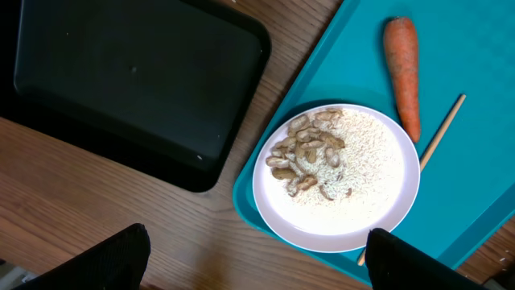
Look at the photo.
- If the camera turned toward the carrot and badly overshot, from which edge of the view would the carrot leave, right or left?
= left
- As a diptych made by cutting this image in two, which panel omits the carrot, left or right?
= left
